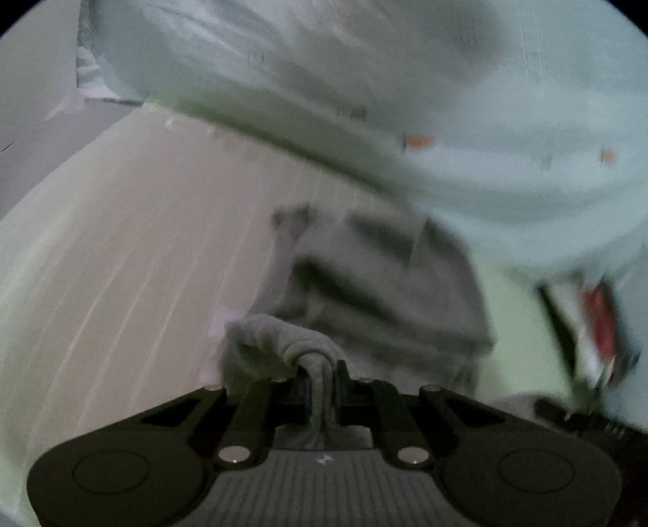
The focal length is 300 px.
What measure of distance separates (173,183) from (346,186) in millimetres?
311

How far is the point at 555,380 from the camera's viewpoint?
52.1 cm

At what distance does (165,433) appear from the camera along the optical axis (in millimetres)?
63

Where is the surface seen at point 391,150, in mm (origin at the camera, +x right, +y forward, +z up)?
(128, 517, 269)

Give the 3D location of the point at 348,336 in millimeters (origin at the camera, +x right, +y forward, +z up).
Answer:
(26, 311, -44)

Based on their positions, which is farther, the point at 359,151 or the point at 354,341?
the point at 359,151

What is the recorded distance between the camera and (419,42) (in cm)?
36.6

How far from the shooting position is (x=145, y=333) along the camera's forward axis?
0.23m

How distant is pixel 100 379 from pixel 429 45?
641 millimetres

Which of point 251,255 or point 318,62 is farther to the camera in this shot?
point 318,62

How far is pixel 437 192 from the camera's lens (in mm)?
593

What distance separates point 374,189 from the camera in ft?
1.89

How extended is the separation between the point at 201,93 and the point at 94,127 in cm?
21.4

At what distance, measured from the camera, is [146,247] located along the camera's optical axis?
0.28 meters

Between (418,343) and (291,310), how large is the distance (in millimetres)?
151

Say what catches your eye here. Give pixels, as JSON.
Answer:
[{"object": "grey garment", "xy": [377, 284]}]

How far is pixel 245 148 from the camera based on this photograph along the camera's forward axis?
18.80 inches

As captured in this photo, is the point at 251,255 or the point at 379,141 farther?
the point at 379,141
